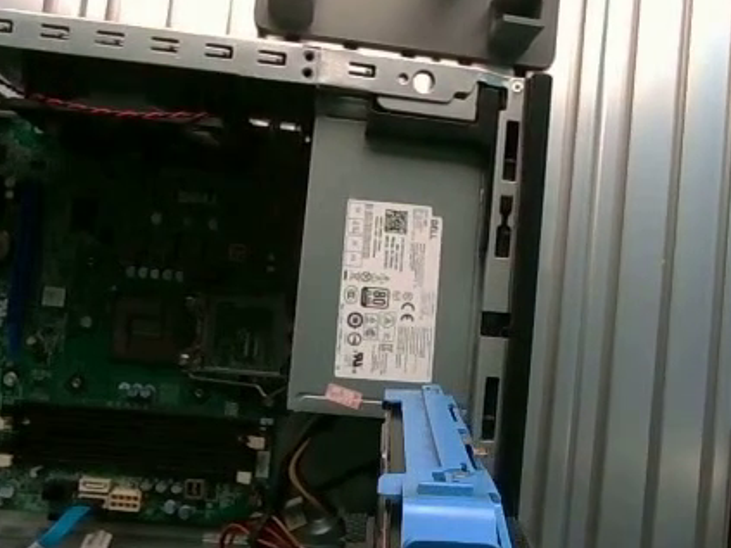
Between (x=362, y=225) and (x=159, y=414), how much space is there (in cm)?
20.5

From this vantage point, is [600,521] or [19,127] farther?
[600,521]

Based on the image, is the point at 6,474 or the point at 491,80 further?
the point at 6,474

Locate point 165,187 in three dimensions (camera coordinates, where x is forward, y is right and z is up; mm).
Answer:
(431, -125, 54)

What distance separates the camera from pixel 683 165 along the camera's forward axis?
47.7 cm

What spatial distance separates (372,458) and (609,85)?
1.002ft

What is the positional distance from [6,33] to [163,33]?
0.06m

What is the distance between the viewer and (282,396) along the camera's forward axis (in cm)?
43.3

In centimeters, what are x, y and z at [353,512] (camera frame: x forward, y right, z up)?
(43.3, -0.7, -15.2)

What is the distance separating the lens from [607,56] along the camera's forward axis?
0.48m

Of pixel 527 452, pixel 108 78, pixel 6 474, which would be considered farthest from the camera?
pixel 527 452

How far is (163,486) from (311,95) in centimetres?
25.2

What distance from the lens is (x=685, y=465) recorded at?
1.519 ft

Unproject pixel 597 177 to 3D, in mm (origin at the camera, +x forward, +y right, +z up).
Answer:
(472, 162, 68)

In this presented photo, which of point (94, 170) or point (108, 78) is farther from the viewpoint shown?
point (94, 170)

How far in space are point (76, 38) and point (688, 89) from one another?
1.325ft

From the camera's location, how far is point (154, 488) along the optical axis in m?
0.42

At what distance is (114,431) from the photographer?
1.369 feet

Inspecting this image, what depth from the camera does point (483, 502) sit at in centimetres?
12.3

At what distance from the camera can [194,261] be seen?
428 mm

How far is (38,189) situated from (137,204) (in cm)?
6.0

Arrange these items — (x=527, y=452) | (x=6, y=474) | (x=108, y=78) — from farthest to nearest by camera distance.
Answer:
(x=527, y=452)
(x=6, y=474)
(x=108, y=78)

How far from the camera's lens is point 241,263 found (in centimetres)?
42.9
